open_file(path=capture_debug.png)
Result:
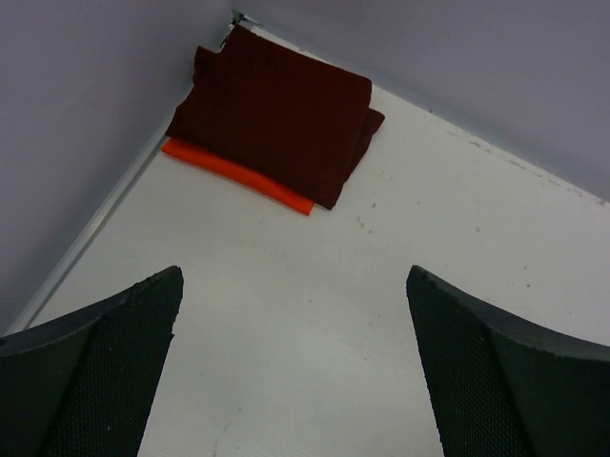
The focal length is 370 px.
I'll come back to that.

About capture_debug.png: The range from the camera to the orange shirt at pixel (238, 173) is 20.1 inches.
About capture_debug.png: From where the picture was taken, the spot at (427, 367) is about 5.0 inches away.
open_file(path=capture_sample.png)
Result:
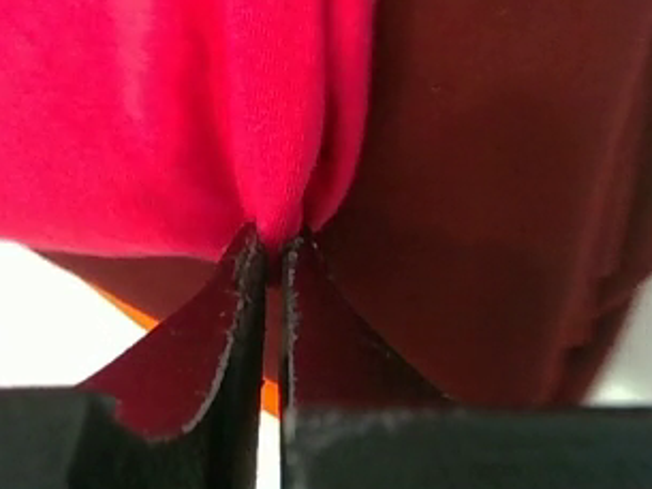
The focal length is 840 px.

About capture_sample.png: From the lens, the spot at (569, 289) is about 5.7 inches away.
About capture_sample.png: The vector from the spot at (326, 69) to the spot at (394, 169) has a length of 1.0 inches.
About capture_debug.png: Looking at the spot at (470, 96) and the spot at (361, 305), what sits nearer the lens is the spot at (361, 305).
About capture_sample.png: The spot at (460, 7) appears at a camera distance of 5.1 inches.
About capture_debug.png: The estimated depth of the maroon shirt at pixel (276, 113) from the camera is 20.7 inches.
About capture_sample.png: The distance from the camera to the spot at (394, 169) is 5.7 inches.
